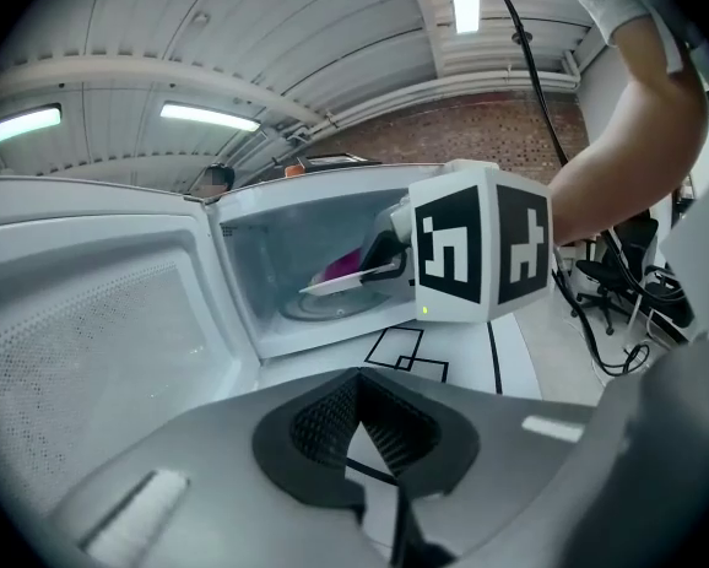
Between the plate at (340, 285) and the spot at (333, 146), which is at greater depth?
the spot at (333, 146)
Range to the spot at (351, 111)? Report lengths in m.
1.998 metres
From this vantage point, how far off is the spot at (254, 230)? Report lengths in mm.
341 millimetres
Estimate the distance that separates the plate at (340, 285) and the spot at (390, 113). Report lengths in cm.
303.0 centimetres
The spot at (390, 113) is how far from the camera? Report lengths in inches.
79.5 inches
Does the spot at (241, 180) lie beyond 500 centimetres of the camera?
no
